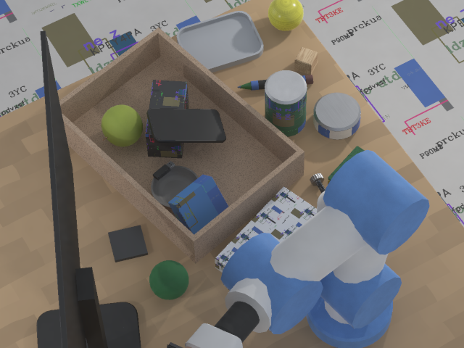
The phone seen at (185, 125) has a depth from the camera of 2.75 m.
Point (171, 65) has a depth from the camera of 2.91 m.
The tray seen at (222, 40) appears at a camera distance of 2.94 m.
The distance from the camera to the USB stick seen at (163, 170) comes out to 2.75 m.
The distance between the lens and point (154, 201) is 2.67 m.
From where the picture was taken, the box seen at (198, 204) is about 2.68 m away.
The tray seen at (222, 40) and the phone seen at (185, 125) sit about 0.26 m from each other.
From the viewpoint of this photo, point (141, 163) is 2.80 m away.
